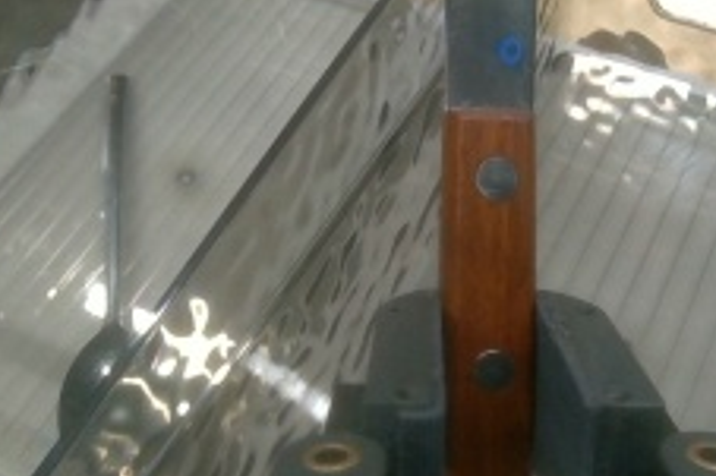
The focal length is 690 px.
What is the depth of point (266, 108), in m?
0.292
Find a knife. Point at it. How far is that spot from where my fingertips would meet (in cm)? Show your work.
Where the fingertips would meet: at (478, 339), depth: about 11.2 cm
Knife: at (487, 238), depth: about 8.5 cm
Forward = object depth - fingertip depth = 8.5 - 11.2 = -2.7 cm
Right of the fingertips: about -0.1 cm
Down from the fingertips: about -1.4 cm
Distance = sqrt(forward^2 + right^2 + down^2) = sqrt((-2.7)^2 + (-0.1)^2 + (-1.4)^2) = 3.0 cm
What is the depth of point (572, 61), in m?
0.298
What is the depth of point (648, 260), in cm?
24.8
